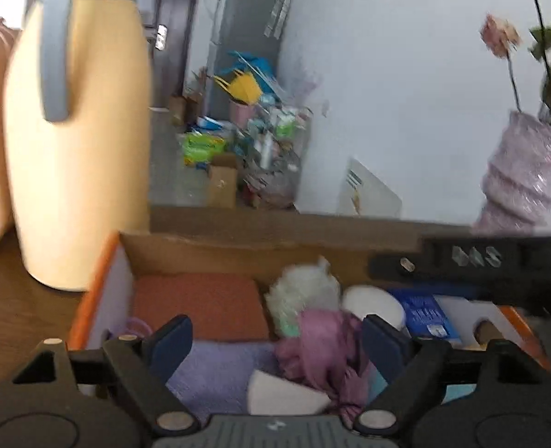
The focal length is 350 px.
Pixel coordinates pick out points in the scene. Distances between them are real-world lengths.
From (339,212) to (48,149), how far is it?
137.8 cm

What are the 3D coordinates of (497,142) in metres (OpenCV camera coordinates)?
(0.552, -0.208, 0.720)

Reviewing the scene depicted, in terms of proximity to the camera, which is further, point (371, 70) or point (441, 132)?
point (371, 70)

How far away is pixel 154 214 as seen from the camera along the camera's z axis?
42.1cm

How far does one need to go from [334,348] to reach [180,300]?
0.125 meters

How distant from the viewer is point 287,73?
7.838 ft

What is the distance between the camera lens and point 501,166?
0.432 metres

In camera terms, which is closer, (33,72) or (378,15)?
(33,72)

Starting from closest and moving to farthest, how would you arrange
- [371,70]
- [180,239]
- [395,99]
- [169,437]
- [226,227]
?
[169,437], [180,239], [226,227], [395,99], [371,70]

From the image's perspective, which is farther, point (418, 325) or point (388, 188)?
point (388, 188)

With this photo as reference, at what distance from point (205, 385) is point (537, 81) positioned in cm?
85.0

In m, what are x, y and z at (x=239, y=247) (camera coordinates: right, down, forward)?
(-0.029, 0.019, 0.279)

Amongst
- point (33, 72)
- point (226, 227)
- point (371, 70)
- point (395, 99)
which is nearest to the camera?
point (33, 72)

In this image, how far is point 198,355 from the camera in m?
0.200

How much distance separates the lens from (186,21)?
3705 mm

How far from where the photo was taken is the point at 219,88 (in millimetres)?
2636

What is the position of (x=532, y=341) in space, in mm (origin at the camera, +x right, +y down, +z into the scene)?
(213, 96, 216)

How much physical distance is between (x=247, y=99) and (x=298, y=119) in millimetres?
652

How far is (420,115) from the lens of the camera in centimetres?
102.2

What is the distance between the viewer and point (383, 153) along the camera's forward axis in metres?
1.223

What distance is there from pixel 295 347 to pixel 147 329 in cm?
10.2

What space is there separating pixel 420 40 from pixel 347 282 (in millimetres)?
1056

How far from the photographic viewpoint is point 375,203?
1.248 meters
